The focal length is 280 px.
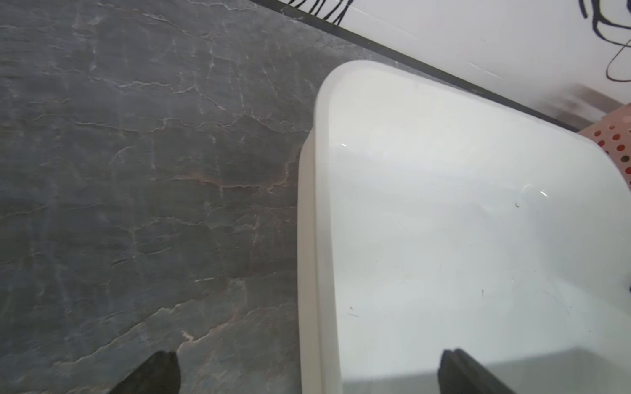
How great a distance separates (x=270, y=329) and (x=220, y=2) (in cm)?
25.2

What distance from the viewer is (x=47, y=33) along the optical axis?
17.7 centimetres

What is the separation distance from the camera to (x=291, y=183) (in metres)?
0.22

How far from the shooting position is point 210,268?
6.85 inches

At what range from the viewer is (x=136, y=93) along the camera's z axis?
18.9 cm

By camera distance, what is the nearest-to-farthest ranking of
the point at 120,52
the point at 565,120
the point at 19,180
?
the point at 19,180 < the point at 120,52 < the point at 565,120

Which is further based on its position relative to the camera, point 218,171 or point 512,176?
point 512,176

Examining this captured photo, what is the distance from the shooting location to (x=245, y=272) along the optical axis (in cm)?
18.2

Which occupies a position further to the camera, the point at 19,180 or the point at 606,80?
the point at 606,80

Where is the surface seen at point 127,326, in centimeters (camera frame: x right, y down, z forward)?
(-10.2, 6.5, 14.8)

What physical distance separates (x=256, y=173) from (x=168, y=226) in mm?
69

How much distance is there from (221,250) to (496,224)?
26.4cm

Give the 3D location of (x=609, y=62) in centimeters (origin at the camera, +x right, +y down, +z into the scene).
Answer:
(39.7, -17.0, 39.7)

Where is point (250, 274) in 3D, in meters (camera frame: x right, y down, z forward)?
(-0.043, 0.048, 0.183)

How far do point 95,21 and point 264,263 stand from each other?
197 millimetres

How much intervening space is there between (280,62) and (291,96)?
0.110ft

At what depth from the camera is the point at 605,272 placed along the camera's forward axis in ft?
0.94

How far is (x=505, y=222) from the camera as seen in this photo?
0.965 ft

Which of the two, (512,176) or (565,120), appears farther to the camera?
(565,120)

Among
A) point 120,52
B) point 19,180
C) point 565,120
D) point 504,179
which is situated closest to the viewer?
point 19,180

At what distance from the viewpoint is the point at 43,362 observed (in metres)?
0.13

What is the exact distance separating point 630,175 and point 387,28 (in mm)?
339

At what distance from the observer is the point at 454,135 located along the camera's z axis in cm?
24.5
